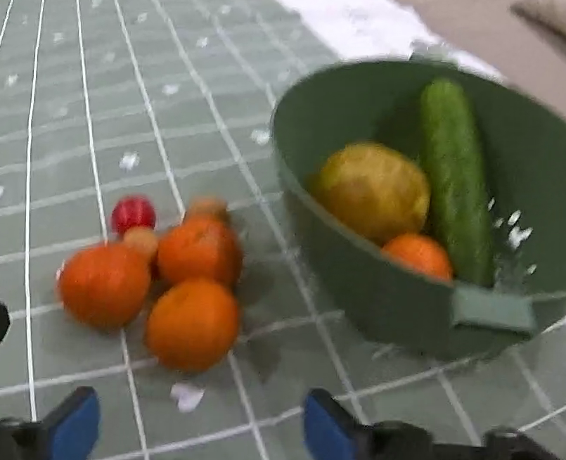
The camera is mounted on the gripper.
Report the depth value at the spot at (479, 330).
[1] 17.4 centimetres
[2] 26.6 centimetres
1
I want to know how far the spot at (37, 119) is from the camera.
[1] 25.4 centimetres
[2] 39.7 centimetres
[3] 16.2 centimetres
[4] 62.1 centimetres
2
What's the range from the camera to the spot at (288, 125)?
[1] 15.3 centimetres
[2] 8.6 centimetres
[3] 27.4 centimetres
3
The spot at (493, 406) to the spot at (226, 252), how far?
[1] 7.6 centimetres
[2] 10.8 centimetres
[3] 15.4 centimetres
3
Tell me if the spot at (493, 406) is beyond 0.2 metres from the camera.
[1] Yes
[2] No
1
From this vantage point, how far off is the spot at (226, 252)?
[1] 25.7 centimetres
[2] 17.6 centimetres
1
